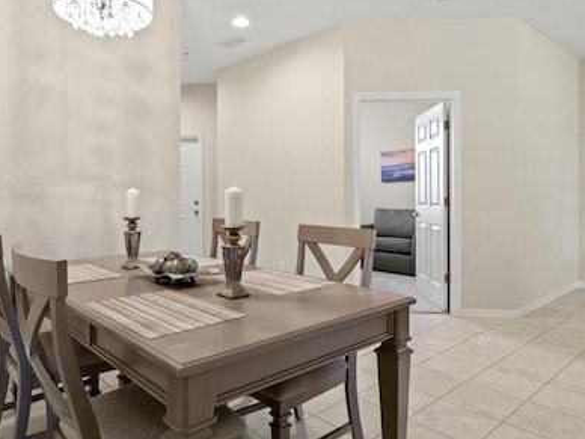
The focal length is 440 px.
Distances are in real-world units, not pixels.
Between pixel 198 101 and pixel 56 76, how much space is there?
362 centimetres

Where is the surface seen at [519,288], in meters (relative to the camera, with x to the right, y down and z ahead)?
(2.03, 0.61, 4.22)

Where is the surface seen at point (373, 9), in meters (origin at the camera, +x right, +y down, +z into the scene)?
(0.68, -1.80, 3.78)

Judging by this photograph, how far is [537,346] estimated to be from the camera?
349cm

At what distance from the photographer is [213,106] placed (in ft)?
20.4

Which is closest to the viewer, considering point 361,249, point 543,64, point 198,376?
point 198,376

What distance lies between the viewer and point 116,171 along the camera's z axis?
3.02m

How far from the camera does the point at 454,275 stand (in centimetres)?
419

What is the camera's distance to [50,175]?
2.70 meters

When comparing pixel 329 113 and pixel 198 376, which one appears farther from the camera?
pixel 329 113

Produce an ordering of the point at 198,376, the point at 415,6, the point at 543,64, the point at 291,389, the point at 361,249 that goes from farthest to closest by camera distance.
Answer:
1. the point at 543,64
2. the point at 415,6
3. the point at 361,249
4. the point at 291,389
5. the point at 198,376

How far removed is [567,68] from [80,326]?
5543mm

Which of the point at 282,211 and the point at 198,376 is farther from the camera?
the point at 282,211

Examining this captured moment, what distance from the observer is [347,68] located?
13.4ft

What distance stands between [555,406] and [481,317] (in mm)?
1623

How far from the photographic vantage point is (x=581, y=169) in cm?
543

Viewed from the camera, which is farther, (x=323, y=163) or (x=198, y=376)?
(x=323, y=163)

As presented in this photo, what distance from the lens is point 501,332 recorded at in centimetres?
377

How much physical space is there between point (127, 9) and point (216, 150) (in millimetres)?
4230

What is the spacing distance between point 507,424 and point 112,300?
6.59 ft

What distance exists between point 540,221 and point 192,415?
4408mm

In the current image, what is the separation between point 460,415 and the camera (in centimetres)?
242

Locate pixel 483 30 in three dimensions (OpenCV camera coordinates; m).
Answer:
(1.69, -1.69, 4.02)
